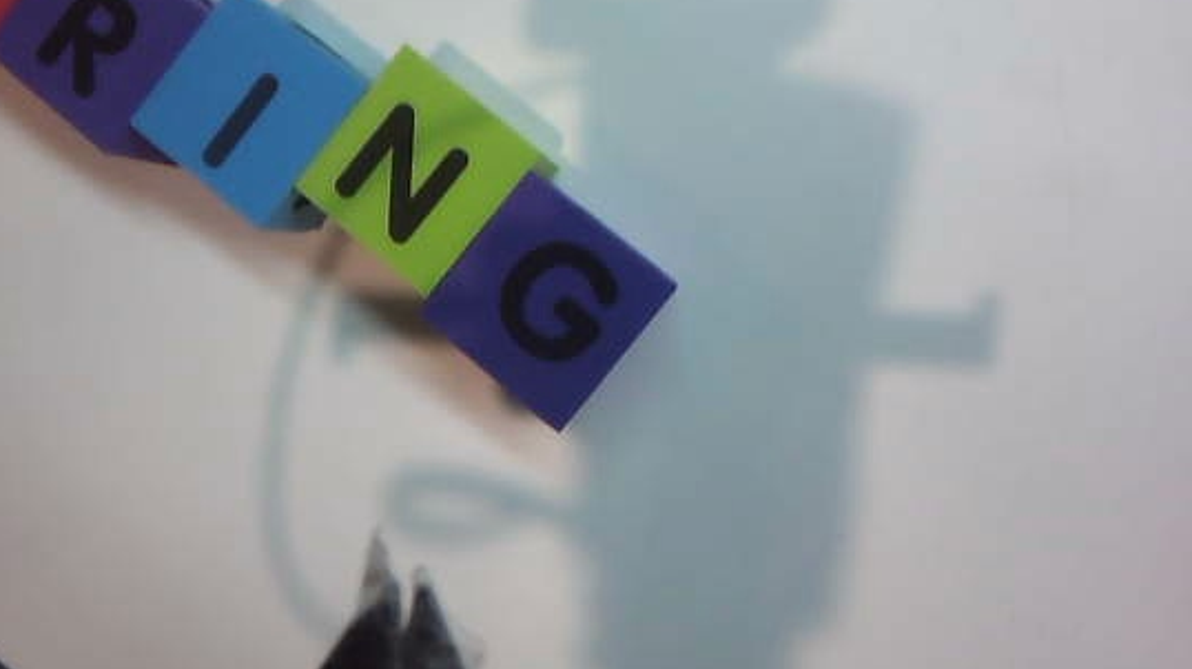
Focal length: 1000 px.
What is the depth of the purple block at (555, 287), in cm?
26.6
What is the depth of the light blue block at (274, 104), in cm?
28.2
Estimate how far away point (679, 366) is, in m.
0.310
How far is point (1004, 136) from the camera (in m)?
0.297
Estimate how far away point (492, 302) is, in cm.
26.9
